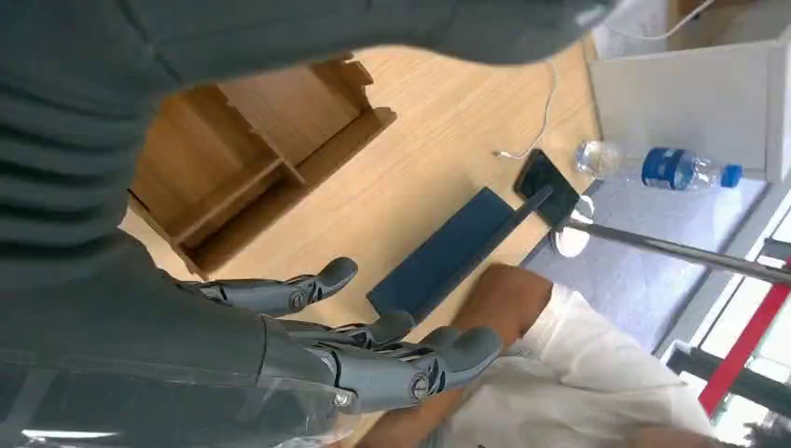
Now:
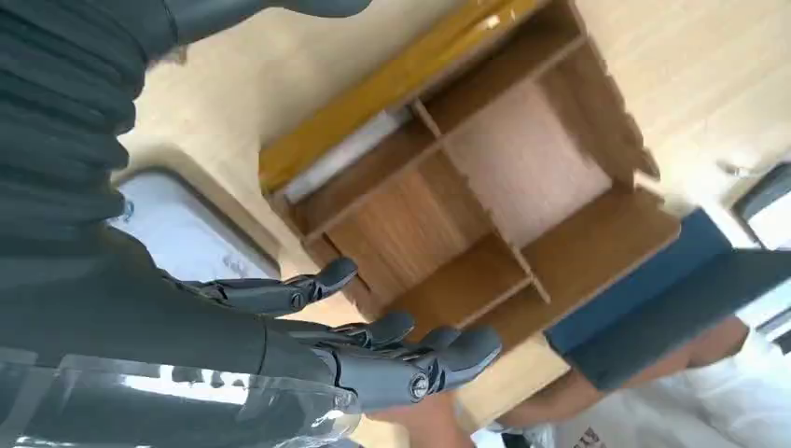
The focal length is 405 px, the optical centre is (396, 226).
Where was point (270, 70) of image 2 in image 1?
out of view
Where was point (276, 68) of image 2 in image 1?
out of view
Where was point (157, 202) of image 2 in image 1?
out of view
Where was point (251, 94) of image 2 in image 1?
out of view
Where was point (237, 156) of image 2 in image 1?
out of view
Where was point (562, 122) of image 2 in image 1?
out of view
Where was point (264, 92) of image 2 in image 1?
out of view
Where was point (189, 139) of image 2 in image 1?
out of view
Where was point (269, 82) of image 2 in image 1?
out of view
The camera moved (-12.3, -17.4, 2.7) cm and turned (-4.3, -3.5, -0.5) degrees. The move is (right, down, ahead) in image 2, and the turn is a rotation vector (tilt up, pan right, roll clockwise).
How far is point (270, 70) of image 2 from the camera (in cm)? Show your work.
Match in image 1: out of view, so can't triangulate
Estimated depth ≈ 26.8 cm
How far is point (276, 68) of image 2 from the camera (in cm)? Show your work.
Match in image 1: out of view, so can't triangulate
Estimated depth ≈ 26.9 cm
